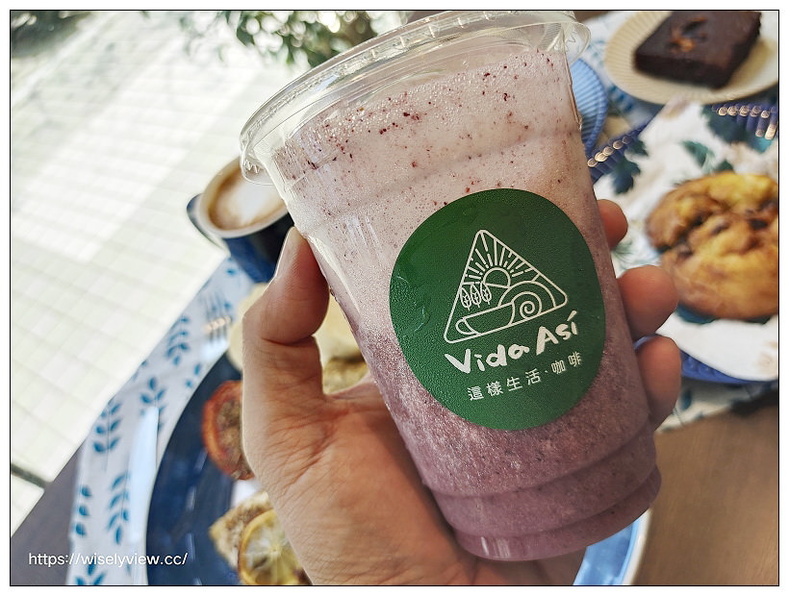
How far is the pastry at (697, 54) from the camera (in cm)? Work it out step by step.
Edges: (635, 48), (753, 47)
True span ≈ 8.9 cm
Span in pixels = √((753 − 635)² + (48 − 47)²) = 118 px
Focal length ≈ 570 px
Distance = focal length × true span / span in pixels = 570 × 8.9 / 118 = 43.0 cm
